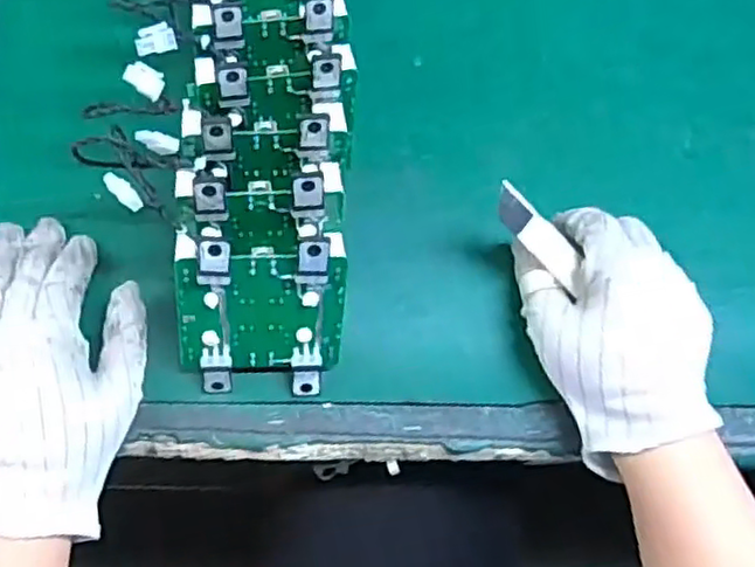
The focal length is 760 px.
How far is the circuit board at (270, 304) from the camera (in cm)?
39.2
